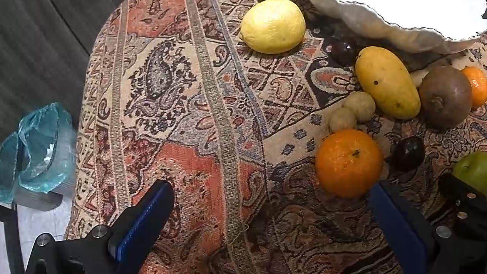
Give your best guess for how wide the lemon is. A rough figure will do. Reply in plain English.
The lemon: about 62 millimeters.
